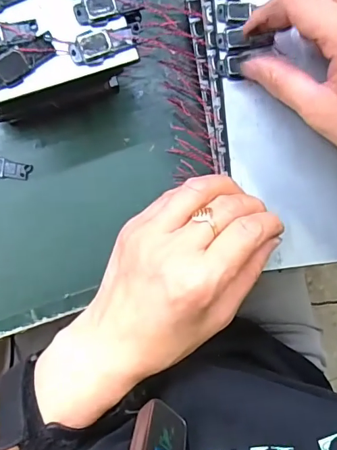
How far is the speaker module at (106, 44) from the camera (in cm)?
23.9
